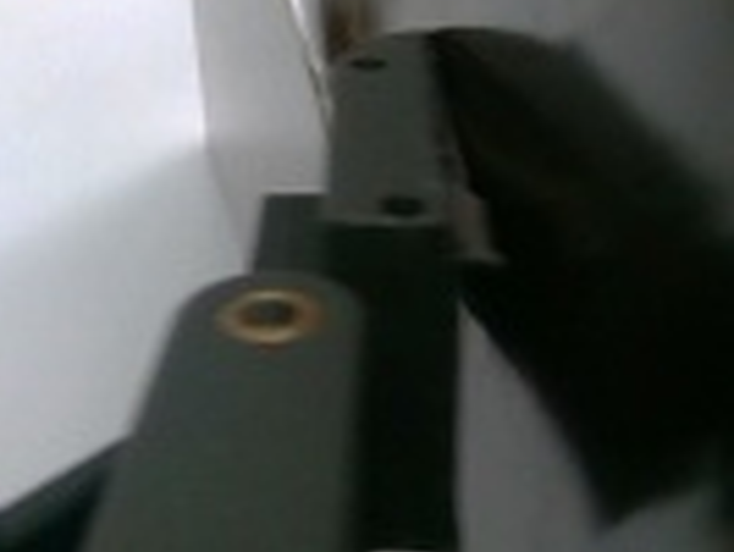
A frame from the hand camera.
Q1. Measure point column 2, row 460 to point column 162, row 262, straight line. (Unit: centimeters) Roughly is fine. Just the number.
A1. 7

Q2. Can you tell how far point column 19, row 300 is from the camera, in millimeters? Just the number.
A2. 338

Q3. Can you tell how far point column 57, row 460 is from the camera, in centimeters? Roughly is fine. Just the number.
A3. 32

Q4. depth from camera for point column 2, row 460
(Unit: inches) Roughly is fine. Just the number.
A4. 13

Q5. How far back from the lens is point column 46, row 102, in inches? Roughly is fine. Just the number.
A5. 15

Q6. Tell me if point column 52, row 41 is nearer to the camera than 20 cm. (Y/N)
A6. N.

